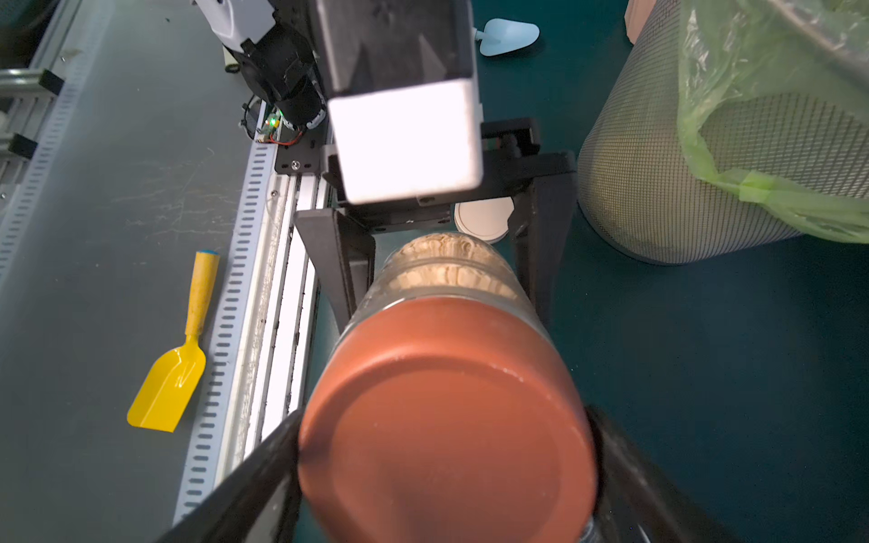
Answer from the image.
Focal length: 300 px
Is the green bag at [756, 48] to your left, gripper-wise?
A. Yes
B. No
B

distance from fingertips to the lid at [445, 438]?
A. 2 centimeters
B. 4 centimeters
A

Is it an upward or downward move in the gripper's image to point at the green bag at [756, 48]?
A. up
B. down
A

How far in front of the tool tip does the green bag at [756, 48] sit along the approach axis, ignoring sideways offset?
A. 12 centimeters
B. 34 centimeters
C. 7 centimeters
D. 20 centimeters
A

